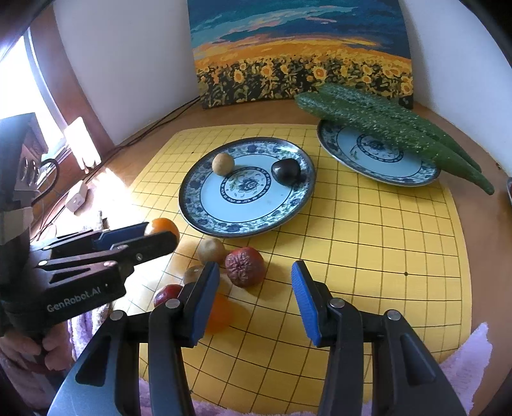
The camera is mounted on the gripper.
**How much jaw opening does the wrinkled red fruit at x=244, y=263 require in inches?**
Probably around 1.1in.

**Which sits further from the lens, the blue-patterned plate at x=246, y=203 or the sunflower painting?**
The sunflower painting is further.

